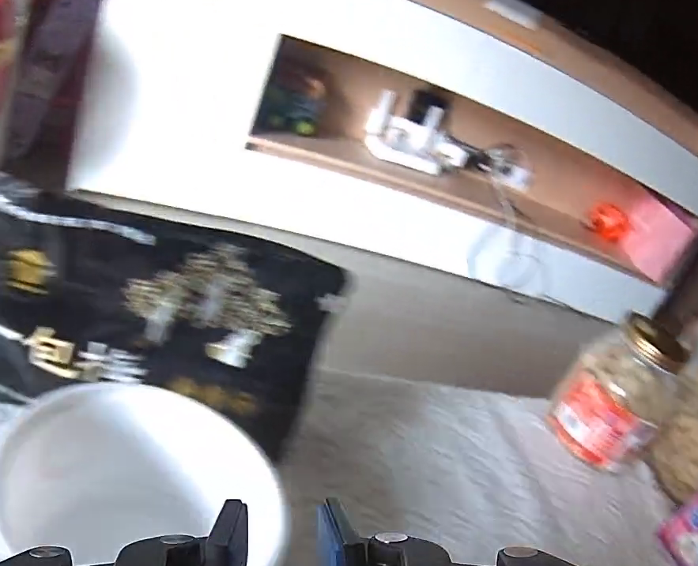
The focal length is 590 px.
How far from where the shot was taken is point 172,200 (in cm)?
163.6

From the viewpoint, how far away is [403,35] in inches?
59.64

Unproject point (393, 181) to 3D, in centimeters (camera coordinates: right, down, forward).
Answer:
(13.5, -30.7, 176.0)

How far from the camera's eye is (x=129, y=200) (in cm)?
160.2

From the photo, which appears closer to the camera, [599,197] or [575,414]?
[575,414]

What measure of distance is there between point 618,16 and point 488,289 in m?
1.064

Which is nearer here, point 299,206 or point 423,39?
point 423,39

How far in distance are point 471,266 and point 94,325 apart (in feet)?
5.649

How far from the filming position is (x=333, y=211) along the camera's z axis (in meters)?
1.760

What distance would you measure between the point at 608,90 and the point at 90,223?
199.4 cm

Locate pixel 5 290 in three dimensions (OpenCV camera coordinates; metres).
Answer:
(-0.210, -0.001, 0.321)

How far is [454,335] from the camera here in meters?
1.641

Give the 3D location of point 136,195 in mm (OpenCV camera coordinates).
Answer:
(-598, -263, 1602)

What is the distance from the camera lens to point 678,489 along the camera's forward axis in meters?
0.555

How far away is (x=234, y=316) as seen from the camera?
1.178 ft

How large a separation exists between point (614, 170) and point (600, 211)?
7.17 inches

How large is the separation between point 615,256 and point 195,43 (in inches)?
65.57

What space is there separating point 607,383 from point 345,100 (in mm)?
1539

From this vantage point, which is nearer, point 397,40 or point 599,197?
point 397,40

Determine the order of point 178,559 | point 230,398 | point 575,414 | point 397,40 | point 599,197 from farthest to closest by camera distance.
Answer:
1. point 599,197
2. point 397,40
3. point 575,414
4. point 230,398
5. point 178,559

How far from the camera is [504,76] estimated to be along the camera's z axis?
1631 millimetres

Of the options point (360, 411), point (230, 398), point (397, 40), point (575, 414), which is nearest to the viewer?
point (230, 398)

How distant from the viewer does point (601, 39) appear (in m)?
1.717
